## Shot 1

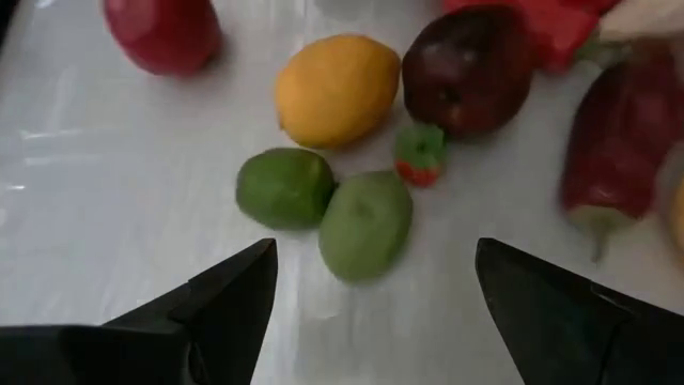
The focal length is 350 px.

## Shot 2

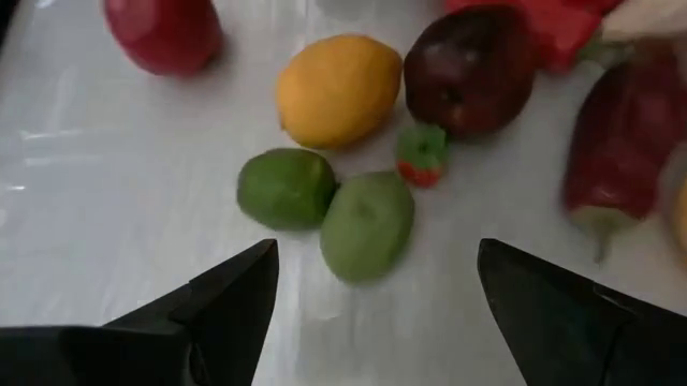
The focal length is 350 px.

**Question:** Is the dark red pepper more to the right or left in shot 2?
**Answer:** Right.

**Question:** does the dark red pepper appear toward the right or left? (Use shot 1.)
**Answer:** Right.

